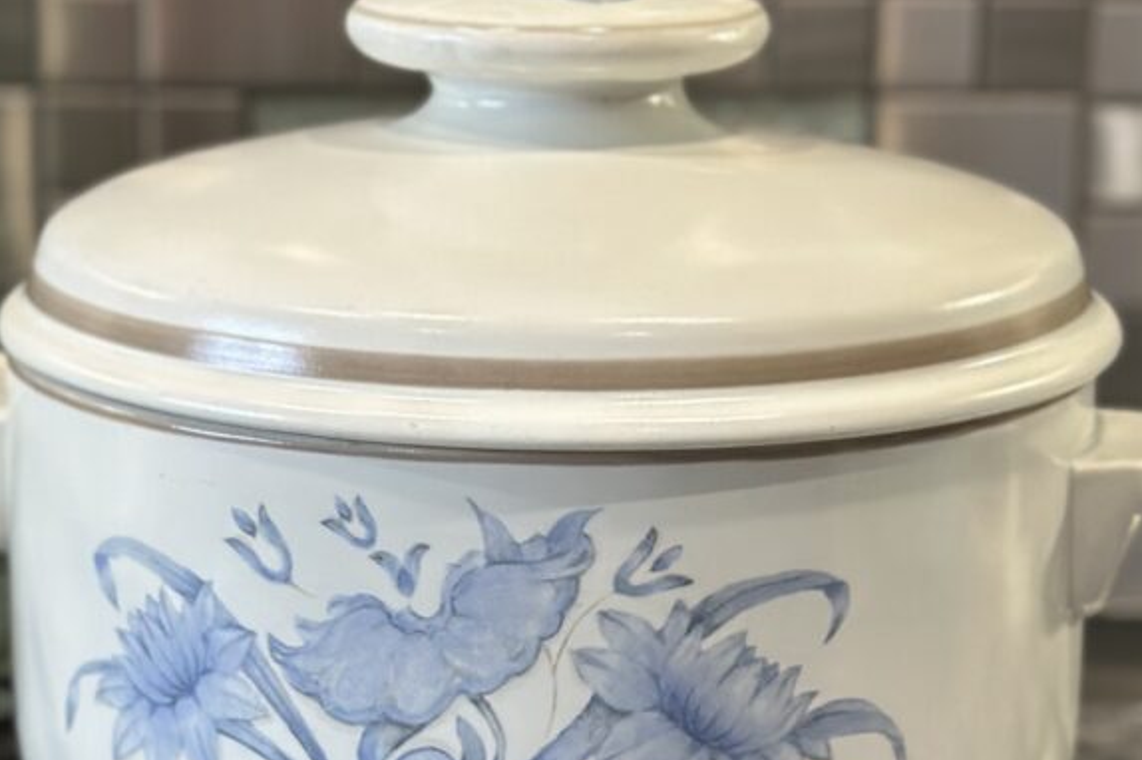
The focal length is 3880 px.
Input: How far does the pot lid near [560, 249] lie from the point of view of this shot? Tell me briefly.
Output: The pot lid near [560, 249] appears at a camera distance of 705 millimeters.
